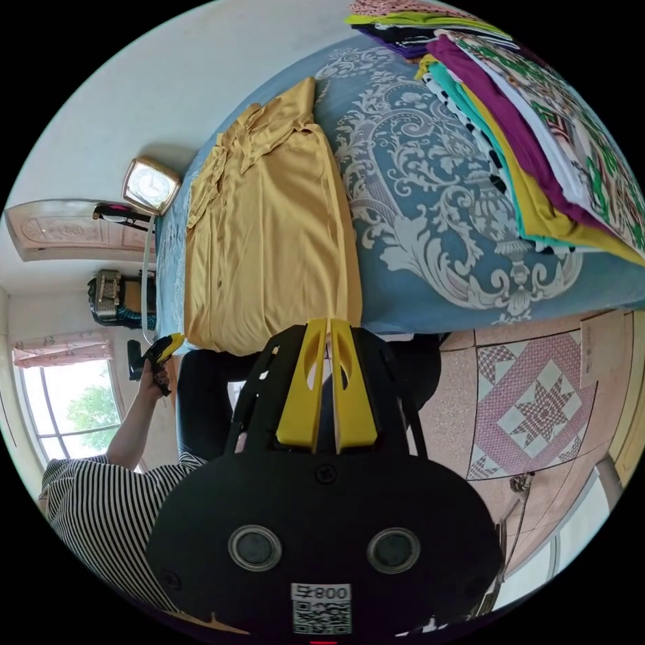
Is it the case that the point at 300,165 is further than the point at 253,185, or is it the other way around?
the point at 253,185

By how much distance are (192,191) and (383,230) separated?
3.327 ft

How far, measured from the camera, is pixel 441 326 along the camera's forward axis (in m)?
0.237

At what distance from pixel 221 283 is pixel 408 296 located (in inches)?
18.94

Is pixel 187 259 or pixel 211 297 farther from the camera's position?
pixel 187 259

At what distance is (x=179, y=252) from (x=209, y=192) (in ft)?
1.306

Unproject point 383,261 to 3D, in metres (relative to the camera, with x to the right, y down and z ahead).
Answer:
(0.082, -0.082, 0.244)

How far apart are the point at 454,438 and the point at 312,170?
1184 millimetres

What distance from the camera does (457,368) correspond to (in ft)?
2.366

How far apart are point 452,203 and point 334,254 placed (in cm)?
18.8

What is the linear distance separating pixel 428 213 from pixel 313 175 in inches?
9.16

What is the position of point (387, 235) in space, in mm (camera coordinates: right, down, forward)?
(88, -119, 240)

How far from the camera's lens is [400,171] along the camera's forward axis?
22.3 centimetres

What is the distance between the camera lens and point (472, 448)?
2.137ft

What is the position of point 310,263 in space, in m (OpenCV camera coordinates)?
(-0.021, -0.098, 0.311)

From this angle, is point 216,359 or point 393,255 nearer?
point 393,255

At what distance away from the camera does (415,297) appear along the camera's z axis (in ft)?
0.752

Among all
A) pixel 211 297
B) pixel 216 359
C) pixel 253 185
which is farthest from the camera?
pixel 216 359

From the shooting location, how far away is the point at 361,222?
0.263 m

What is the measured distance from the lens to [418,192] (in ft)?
0.695

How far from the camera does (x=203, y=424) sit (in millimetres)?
511

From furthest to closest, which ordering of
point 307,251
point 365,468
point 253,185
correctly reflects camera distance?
point 253,185, point 307,251, point 365,468

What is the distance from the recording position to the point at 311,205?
0.309 metres
